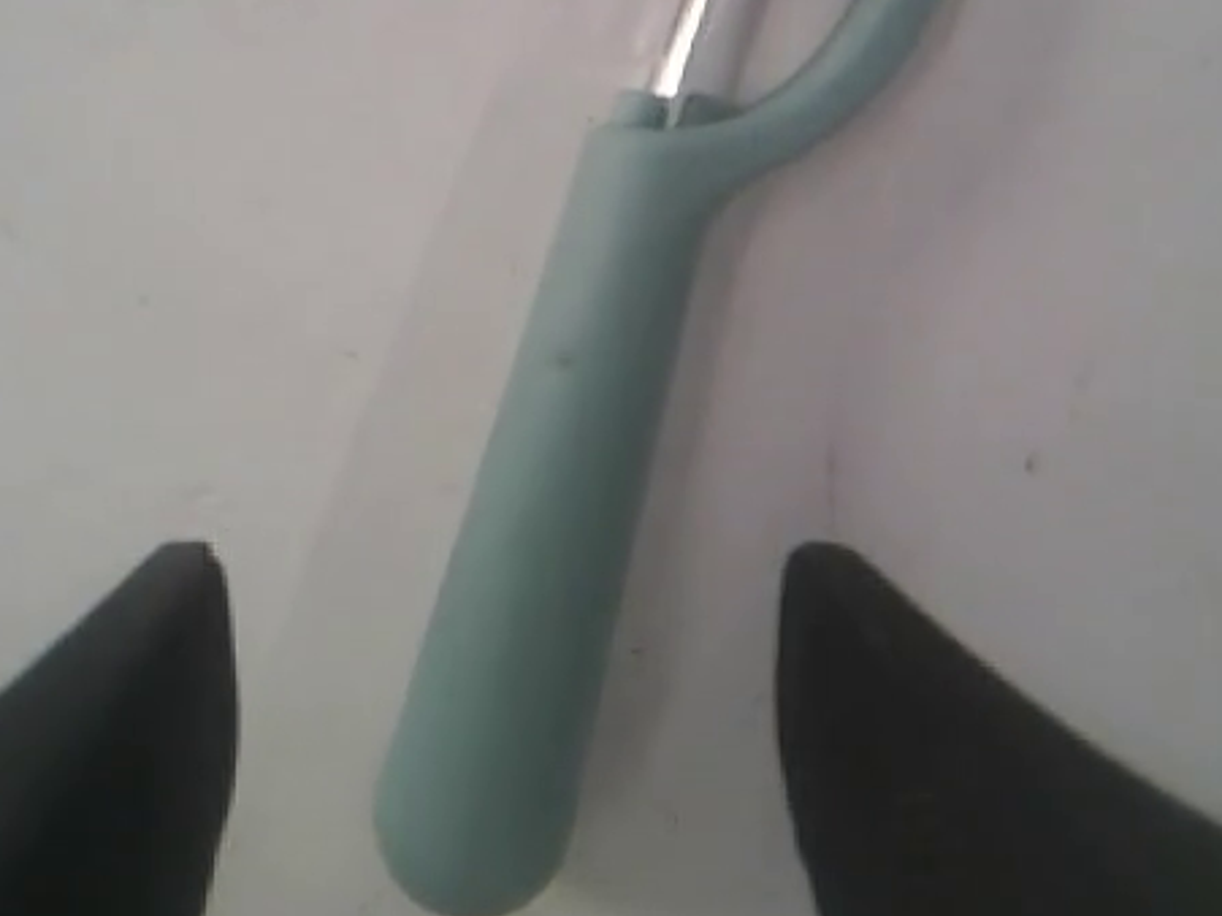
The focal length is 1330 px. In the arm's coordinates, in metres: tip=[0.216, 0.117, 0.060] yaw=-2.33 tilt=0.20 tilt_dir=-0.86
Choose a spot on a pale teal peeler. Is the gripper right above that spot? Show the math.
Pale teal peeler: pixel (583, 440)
Spot straight below the gripper: (478, 510)
Error right in the picture ≈ 0.012 m
Error up in the picture ≈ 0.010 m
Picture right, in the arm's axes = (cos(yaw), sin(yaw)) = (cos(-2.33), sin(-2.33)) = (-0.688, -0.725)
Picture up, in the arm's axes = (-sin(yaw), cos(yaw)) = (0.725, -0.688)
Move = error right × picture right + error up × picture up = 0.012 × (-0.688, -0.725) + 0.010 × (0.725, -0.688) = (-0.001, -0.016) m
New position = tip + move = (0.216, 0.117) + (-0.001, -0.016) = (0.215, 0.101) m
Length of the move = √((-0.001)² + (-0.016)²) = 0.016 m
Lined up (within 0.02 m)? 0.016 < 0.02, so yes
